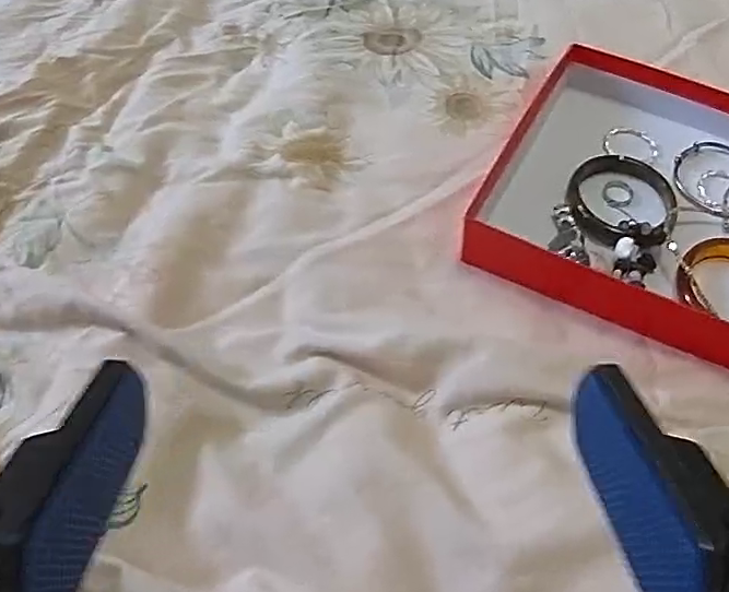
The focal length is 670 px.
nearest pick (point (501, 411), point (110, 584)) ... Point (110, 584).
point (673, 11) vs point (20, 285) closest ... Point (20, 285).
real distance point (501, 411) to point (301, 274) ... 143 millimetres.
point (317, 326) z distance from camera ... 368 millimetres.
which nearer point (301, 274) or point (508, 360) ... Point (508, 360).
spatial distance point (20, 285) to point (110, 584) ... 212 millimetres.
